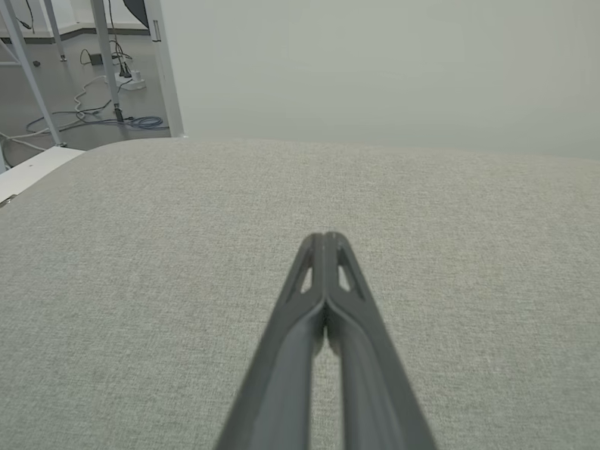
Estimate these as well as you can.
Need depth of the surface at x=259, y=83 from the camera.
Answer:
roughly 67 centimetres
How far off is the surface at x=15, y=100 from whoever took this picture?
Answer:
roughly 173 centimetres
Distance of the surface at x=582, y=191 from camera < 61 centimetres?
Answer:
yes
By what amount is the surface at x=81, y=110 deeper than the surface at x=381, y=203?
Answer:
roughly 125 centimetres
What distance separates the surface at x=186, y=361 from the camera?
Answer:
roughly 22 centimetres
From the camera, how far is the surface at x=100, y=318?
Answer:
roughly 24 centimetres
